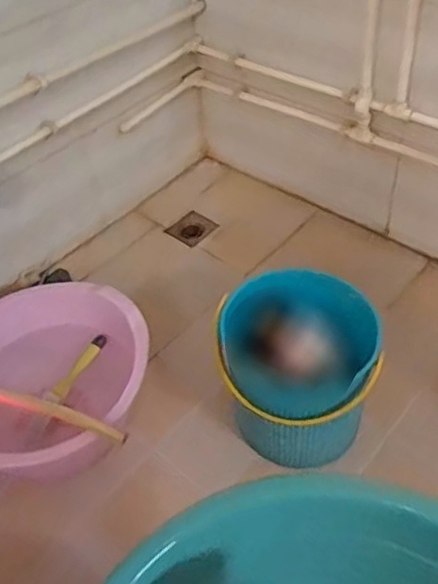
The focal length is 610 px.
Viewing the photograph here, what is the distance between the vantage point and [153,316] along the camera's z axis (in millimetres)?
1433

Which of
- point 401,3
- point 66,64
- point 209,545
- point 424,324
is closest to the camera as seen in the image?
point 209,545

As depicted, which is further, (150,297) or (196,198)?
(196,198)

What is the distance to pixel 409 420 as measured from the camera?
4.199 ft

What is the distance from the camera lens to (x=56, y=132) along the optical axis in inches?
50.69

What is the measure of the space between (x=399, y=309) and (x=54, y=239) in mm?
818

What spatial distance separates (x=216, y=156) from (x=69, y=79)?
1.859 feet

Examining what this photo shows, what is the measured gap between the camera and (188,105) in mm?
1603

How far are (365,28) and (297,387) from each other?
704 mm

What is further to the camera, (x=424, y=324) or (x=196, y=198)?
(x=196, y=198)

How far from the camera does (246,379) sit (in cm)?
101.6

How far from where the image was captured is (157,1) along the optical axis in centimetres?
133.6

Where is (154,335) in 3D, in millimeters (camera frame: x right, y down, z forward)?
(-144, 95, 1383)

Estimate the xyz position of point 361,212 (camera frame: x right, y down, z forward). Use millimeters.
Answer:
(357, -203, 1558)

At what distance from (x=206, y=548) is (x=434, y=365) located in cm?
93.5

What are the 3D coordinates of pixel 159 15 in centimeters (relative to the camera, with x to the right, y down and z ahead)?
(-13.9, -65.0, 136.8)

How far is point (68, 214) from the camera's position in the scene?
1.433 m

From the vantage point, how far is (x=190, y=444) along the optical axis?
1233 mm

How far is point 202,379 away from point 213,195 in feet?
1.832

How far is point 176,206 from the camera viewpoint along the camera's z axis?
64.40 inches

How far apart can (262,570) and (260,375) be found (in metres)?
0.439

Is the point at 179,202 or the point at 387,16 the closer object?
the point at 387,16

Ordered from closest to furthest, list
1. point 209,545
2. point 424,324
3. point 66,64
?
point 209,545
point 66,64
point 424,324
